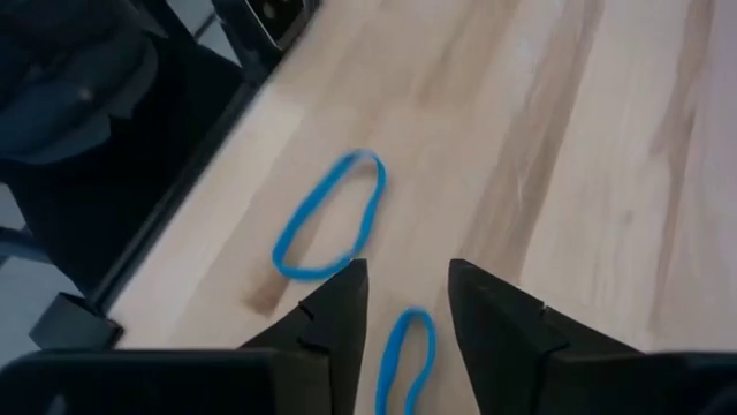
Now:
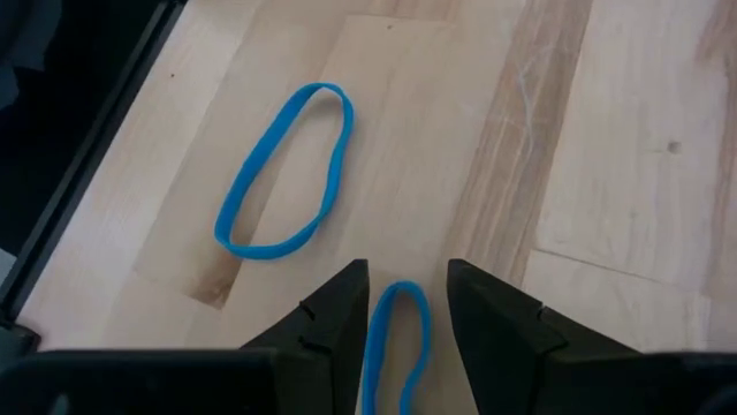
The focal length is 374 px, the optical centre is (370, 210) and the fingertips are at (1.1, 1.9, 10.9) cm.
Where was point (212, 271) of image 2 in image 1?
[266, 288]
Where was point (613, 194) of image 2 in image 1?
[581, 250]
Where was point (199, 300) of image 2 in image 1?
[254, 310]
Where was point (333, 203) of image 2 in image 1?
[365, 241]
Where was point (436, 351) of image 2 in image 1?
[437, 363]
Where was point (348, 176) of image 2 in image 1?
[378, 222]
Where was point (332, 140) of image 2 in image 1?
[368, 194]
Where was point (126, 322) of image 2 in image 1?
[193, 323]
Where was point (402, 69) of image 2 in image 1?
[426, 146]
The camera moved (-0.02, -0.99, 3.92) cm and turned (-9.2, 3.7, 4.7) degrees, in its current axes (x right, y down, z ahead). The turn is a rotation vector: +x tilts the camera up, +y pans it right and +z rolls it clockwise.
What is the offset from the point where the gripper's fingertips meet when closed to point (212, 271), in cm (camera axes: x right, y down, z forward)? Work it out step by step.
Match in image 1: (266, 288)
Lens distortion: small
Without the rotation = (266, 288) rotated by (9.2, -3.7, -4.7) degrees = (246, 237)
Parallax in x = 246 - 212 = 34 px
Pixels from centre = 246 - 370 = -124 px
Depth = (focal length * move right - pixels from centre * move ahead) / parallax = (374 * (-0.02) - (-124) * 3.92) / 34 = (-7.48 - (-486.08)) / 34 = 478.6 / 34 = 14.1 cm
Right of the camera = (x - centre x) * depth / focal length = (212 - 370) * 14.1 / 374 = -6.0 cm
Down from the camera = (y - centre y) * depth / focal length = (271 - 210) * 14.1 / 374 = 2.3 cm
Offset = (right, down, depth) - fingertips = (-6.0, 2.3, 14.1) - (1.1, 1.9, 10.9) = (-7.1, 0.4, 3.2) cm
Is that point where the fingertips would close? no
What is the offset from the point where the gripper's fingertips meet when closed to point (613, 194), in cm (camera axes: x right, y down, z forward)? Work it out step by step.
Match in image 1: (581, 250)
Lens distortion: small
Without the rotation = (581, 250) rotated by (9.2, -3.7, -4.7) degrees = (550, 174)
Parallax in x = 550 - 613 = -63 px
Pixels from centre = 550 - 370 = 180 px
Depth = (focal length * move right - pixels from centre * move ahead) / parallax = (374 * (-0.02) - 180 * 3.92) / (-63) = (-7.48 - 705.6) / (-63) = -713.08 / (-63) = 11.3 cm
Right of the camera = (x - centre x) * depth / focal length = (613 - 370) * 11.3 / 374 = 7.3 cm
Down from the camera = (y - centre y) * depth / focal length = (194 - 210) * 11.3 / 374 = -0.5 cm
Offset = (right, down, depth) - fingertips = (7.3, -0.5, 11.3) - (1.1, 1.9, 10.9) = (6.2, -2.4, 0.4) cm
Is that point where the fingertips would close? no
